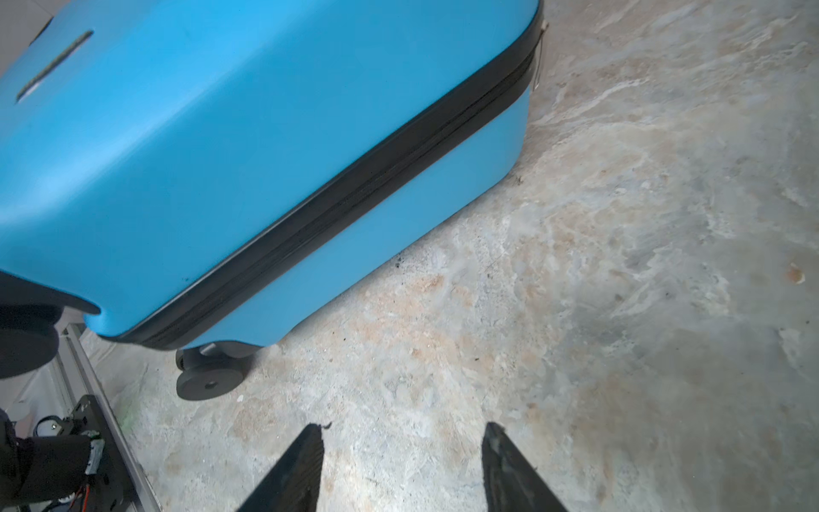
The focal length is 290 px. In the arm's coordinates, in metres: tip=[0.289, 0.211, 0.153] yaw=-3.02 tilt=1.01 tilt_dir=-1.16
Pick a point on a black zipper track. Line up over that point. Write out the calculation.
Black zipper track: at (487, 93)
Spot straight below the gripper: (470, 435)
Gap right in the image ≈ 0.053 m
Gap up in the image ≈ 0.168 m
Image right, in the arm's axes = (cos(yaw), sin(yaw)) = (cos(-3.02), sin(-3.02)) = (-0.993, -0.121)
Image up, in the arm's axes = (-sin(yaw), cos(yaw)) = (0.121, -0.993)
Move = gap right × image right + gap up × image up = 0.053 × (-0.993, -0.121) + 0.168 × (0.121, -0.993) = (-0.032, -0.173) m
Goal = tip + move = (0.289, 0.211) + (-0.032, -0.173) = (0.257, 0.038) m
Length of the move = √((-0.032)² + (-0.173)²) = 0.176 m
Lined up to begin with (within 0.02 m)? 0.176 ≥ 0.02, so no
